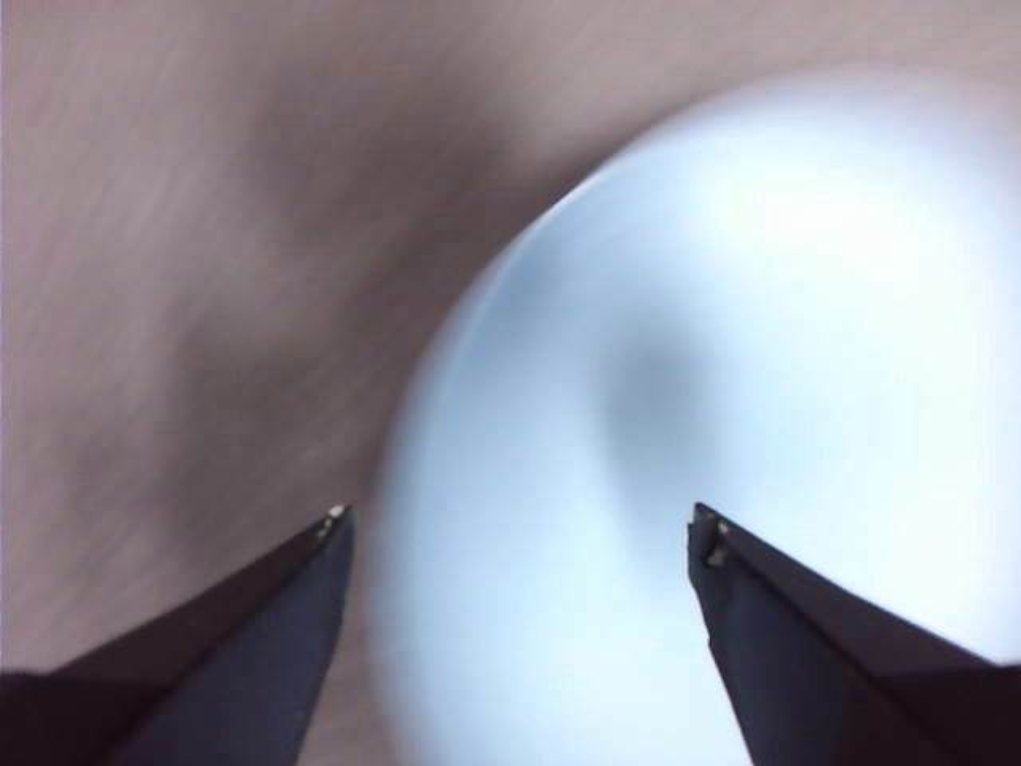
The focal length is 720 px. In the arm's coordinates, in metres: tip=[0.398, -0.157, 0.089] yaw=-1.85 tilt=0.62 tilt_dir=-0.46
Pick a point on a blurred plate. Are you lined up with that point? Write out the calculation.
Blurred plate: at (717, 449)
Going straight down, the gripper lands at: (492, 542)
Error right in the picture ≈ 0.064 m
Error up in the picture ≈ 0.026 m
Picture right, in the arm's axes = (cos(yaw), sin(yaw)) = (cos(-1.85), sin(-1.85)) = (-0.276, -0.961)
Picture up, in the arm's axes = (-sin(yaw), cos(yaw)) = (0.961, -0.276)
Move = error right · picture right + error up · picture up = 0.064 · (-0.276, -0.961) + 0.026 · (0.961, -0.276) = (0.007, -0.069) m
Goal = tip + move = (0.398, -0.157) + (0.007, -0.069) = (0.405, -0.226) m
Length of the move = √(0.007² + (-0.069)²) = 0.069 m
Lined up (within 0.02 m)? 0.069 ≥ 0.02, so no
